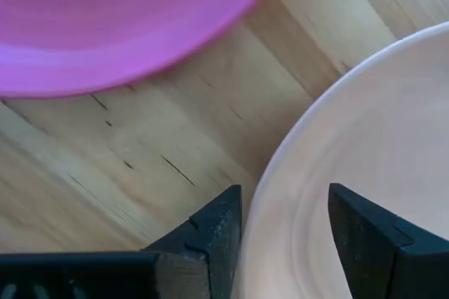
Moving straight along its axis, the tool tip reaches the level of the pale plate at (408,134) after 2.5 cm.
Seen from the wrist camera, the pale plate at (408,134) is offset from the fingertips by 5.9 cm to the right.
